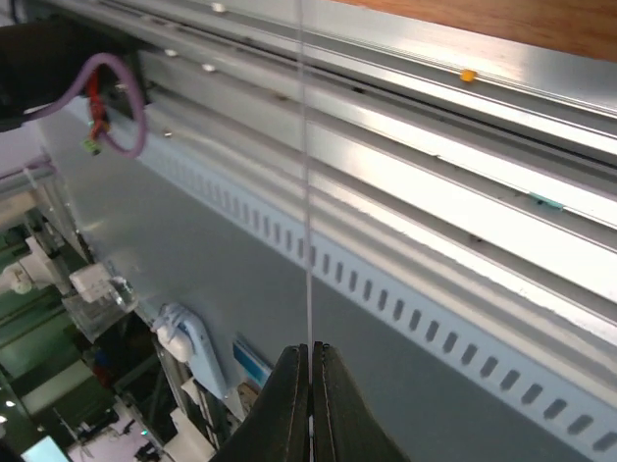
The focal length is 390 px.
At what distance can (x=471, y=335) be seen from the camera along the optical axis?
7.80 inches

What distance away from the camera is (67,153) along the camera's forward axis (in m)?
0.56

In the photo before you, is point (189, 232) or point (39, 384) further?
point (39, 384)

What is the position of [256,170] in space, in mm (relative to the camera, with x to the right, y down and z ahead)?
(-34, -40, 254)

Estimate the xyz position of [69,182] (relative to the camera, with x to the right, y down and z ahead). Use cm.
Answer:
(-39.8, -8.0, 63.4)

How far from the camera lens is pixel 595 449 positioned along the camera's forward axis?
0.18 meters

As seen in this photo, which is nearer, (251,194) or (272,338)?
(251,194)

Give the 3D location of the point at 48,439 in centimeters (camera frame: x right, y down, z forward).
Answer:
(-180.8, 145.3, 266.4)

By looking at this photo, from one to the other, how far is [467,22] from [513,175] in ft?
0.19

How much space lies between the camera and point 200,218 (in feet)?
1.15

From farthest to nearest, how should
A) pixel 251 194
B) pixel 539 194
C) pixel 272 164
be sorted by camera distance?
pixel 251 194 → pixel 272 164 → pixel 539 194

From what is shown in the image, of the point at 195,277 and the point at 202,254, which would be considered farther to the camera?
the point at 195,277

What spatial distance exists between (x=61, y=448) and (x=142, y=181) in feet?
10.37

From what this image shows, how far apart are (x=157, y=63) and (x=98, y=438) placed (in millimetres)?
3196

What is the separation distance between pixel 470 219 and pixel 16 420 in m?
3.65

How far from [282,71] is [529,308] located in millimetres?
168

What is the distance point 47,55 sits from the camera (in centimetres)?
30.2

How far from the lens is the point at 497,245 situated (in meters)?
0.17

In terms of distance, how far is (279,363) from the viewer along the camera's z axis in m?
0.08

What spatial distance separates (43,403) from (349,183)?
3.55m

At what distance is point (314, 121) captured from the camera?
0.20 m

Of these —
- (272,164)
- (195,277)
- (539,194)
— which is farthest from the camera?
(195,277)

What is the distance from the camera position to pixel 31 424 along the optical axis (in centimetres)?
277.4
